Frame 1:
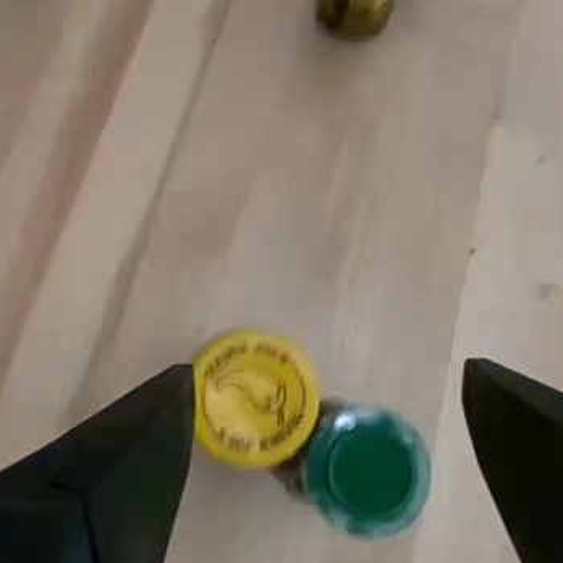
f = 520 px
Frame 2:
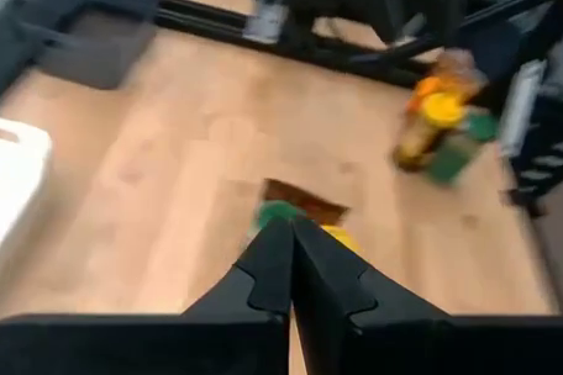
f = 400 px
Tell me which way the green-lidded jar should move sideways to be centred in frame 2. left
